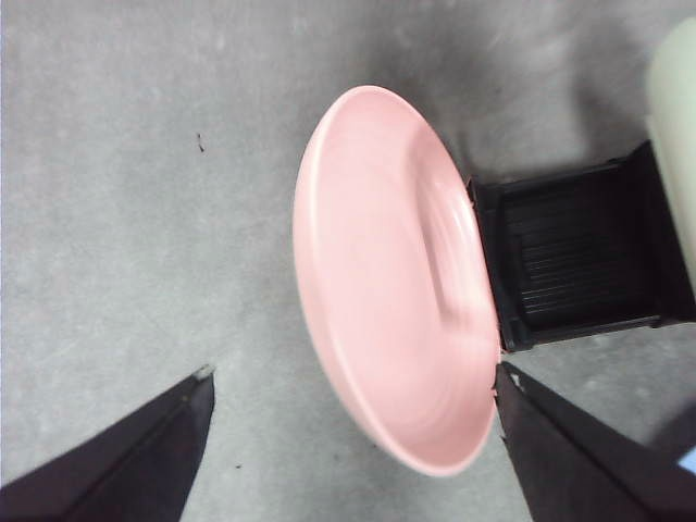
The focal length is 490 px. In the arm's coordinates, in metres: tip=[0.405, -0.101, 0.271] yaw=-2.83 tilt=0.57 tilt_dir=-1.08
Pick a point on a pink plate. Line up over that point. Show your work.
Pink plate: at (392, 283)
Spot straight below the gripper: (387, 370)
Offset right in the picture ≈ 0.002 m
Offset up in the picture ≈ 0.047 m
Picture right, in the arm's axes = (cos(yaw), sin(yaw)) = (cos(-2.83), sin(-2.83)) = (-0.952, -0.307)
Picture up, in the arm's axes = (-sin(yaw), cos(yaw)) = (0.307, -0.952)
Move = offset right * picture right + offset up * picture up = 0.002 * (-0.952, -0.307) + 0.047 * (0.307, -0.952) = (0.013, -0.045) m
Target = tip + move = (0.405, -0.101) + (0.013, -0.045) = (0.418, -0.146) m
Distance to move = sqrt(0.013^2 + (-0.045)^2) = 0.047 m
Lined up to begin with (within 0.02 m)? 0.047 >= 0.02, so no
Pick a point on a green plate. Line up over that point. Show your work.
Green plate: at (676, 143)
Spot straight below the gripper: (387, 370)
Offset right in the picture ≈ 0.122 m
Offset up in the picture ≈ 0.091 m
Picture right, in the arm's axes = (cos(yaw), sin(yaw)) = (cos(-2.83), sin(-2.83)) = (-0.952, -0.307)
Picture up, in the arm's axes = (-sin(yaw), cos(yaw)) = (0.307, -0.952)
Move = offset right * picture right + offset up * picture up = 0.122 * (-0.952, -0.307) + 0.091 * (0.307, -0.952) = (-0.088, -0.124) m
Target = tip + move = (0.405, -0.101) + (-0.088, -0.124) = (0.317, -0.225) m
Distance to move = sqrt((-0.088)^2 + (-0.124)^2) = 0.152 m
Lined up to begin with (within 0.02 m)? 0.152 >= 0.02, so no
